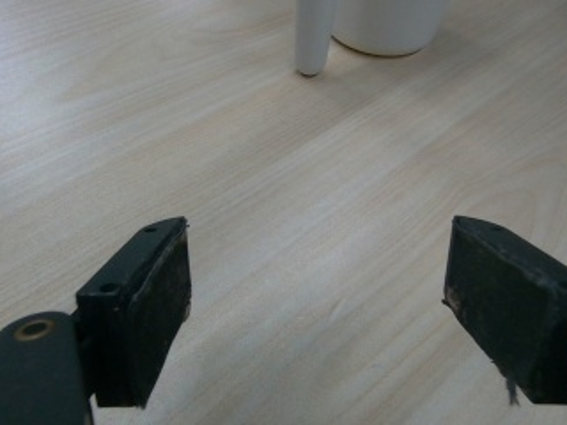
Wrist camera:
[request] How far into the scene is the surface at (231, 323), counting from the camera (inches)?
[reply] Roughly 5.2 inches.
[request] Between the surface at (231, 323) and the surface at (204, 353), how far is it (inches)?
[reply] Roughly 0.5 inches.
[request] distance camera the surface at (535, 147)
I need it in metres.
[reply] That's 0.189 metres.
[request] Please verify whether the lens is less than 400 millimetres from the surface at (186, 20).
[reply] Yes.
